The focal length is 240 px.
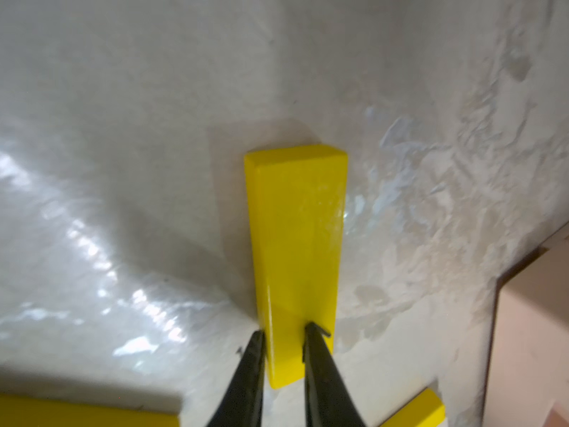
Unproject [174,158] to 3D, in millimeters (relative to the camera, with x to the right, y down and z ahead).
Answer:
(-29, -13, 63)

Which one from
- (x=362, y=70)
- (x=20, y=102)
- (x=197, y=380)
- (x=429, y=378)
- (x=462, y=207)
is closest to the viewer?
(x=20, y=102)

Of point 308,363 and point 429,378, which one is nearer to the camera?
point 308,363

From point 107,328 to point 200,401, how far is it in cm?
5.0

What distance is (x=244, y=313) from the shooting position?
0.090 m

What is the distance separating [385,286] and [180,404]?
0.331 feet

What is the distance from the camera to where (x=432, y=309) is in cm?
14.5

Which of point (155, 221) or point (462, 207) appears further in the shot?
point (462, 207)

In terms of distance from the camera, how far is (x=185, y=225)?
0.232 feet

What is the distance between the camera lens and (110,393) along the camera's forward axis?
8.4cm

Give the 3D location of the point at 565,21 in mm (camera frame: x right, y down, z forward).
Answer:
(119, -76, 96)

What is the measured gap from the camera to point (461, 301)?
0.505ft

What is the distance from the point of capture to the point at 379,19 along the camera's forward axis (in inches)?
2.69

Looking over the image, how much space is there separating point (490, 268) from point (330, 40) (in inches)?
6.70

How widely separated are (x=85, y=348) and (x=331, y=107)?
0.102 metres

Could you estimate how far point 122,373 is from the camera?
8.3 cm

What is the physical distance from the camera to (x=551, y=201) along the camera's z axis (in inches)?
5.90
